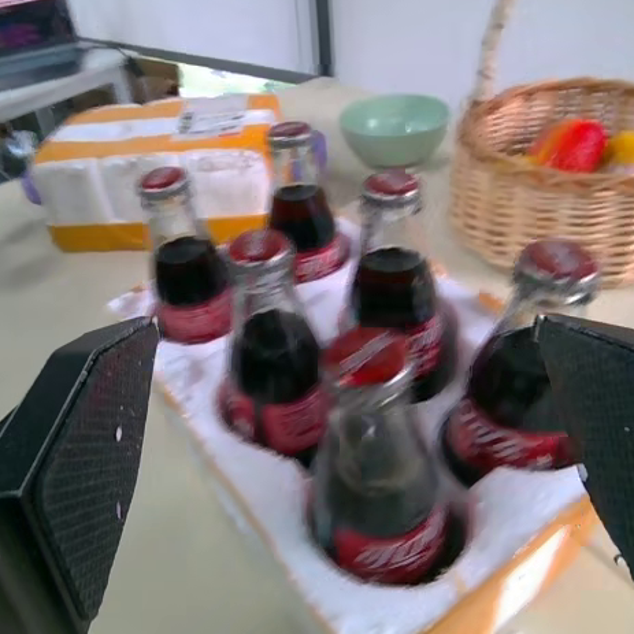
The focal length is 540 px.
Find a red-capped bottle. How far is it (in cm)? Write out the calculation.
Pixel: (303, 217)
Edge pixels: (273, 125), (322, 276)
Apparent size = √((322 - 273)² + (276 - 125)²) = 159 px
True size ≈ 9.7 cm
Depth = focal length · true size / apparent size = 540 · 9.7 / 159 = 32.9 cm
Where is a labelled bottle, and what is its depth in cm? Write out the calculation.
Pixel: (393, 295)
Edge pixels: (348, 301), (432, 278)
Apparent size = √((432 - 348)² + (301 - 278)²) = 87 px
True size ≈ 4.4 cm
Depth = focal length · true size / apparent size = 540 · 4.4 / 87 = 27.3 cm
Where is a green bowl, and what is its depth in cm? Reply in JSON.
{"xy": [406, 121], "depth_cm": 65.9}
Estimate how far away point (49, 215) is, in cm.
54.6
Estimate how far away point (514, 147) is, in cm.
55.7
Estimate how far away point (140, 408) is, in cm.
9.0
